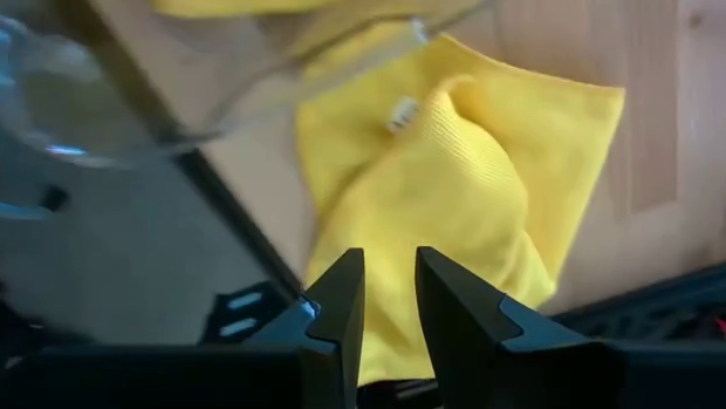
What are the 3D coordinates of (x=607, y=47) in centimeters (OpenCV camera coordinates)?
(13.7, -8.8, 21.2)

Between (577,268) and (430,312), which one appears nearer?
(430,312)

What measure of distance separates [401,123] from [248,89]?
89 mm

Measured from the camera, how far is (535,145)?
0.222m

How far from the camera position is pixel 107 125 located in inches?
8.95

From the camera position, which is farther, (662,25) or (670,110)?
(670,110)

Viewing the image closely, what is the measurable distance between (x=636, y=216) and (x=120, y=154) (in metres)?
0.359

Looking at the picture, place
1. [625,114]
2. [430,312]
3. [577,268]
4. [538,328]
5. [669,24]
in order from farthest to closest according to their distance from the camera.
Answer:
[577,268]
[625,114]
[669,24]
[430,312]
[538,328]

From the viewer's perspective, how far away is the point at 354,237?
10.30 inches

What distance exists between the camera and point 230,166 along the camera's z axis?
0.801ft

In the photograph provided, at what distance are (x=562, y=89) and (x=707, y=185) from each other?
0.514 ft

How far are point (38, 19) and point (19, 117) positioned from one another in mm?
64

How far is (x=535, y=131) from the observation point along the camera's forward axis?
216mm

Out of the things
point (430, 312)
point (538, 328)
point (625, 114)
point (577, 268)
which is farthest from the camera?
point (577, 268)

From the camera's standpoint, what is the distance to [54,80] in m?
0.211

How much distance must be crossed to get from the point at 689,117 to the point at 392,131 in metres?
0.189

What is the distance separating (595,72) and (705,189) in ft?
0.441

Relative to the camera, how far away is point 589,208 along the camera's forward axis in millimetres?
272

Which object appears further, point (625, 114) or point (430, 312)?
point (625, 114)

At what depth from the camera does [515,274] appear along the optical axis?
0.262 meters

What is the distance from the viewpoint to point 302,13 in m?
0.195

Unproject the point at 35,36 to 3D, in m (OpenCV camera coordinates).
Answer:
(-0.173, -0.089, 0.199)

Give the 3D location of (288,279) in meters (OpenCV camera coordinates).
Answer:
(-0.060, 0.060, 0.305)
